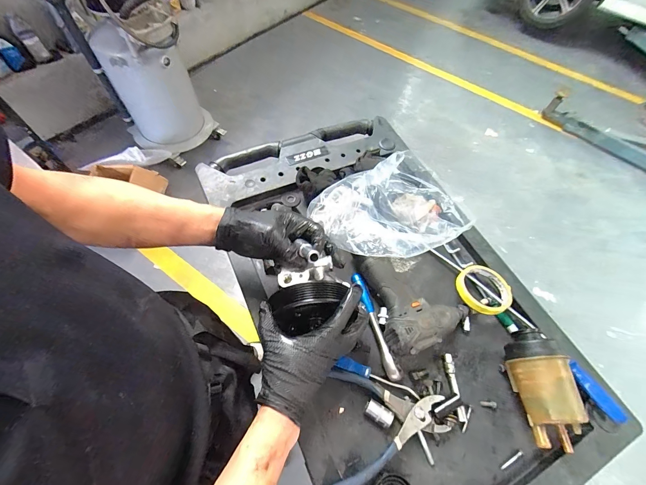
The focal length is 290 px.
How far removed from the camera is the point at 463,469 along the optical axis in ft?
1.335

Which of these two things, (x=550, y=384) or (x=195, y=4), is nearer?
(x=550, y=384)

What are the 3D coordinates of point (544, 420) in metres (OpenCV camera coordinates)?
(0.300, 0.241, 0.394)

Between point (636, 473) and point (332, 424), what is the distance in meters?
1.673

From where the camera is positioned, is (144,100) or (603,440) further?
(144,100)

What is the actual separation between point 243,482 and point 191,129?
1722 mm

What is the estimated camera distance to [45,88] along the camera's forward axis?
1.756m

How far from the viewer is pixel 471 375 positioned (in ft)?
1.542

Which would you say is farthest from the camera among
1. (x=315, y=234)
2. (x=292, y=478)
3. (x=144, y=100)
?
(x=144, y=100)

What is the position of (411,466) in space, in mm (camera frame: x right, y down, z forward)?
(122, 310, 403)

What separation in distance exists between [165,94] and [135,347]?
1621 millimetres

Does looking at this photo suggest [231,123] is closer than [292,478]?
No

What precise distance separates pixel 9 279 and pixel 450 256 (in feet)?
1.950

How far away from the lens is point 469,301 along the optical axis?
498mm

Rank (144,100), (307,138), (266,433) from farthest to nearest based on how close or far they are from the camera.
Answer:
(144,100) → (307,138) → (266,433)

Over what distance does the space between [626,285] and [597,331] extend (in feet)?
1.169

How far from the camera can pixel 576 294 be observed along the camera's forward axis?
161.9cm

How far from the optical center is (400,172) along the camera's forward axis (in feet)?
1.802

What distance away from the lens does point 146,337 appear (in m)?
0.270

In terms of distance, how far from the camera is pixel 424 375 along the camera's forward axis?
0.462 meters

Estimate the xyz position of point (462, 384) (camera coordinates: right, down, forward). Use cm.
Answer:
(22.1, 22.5, 46.2)

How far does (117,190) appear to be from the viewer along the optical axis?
1.267 ft

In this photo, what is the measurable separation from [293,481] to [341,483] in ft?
3.257
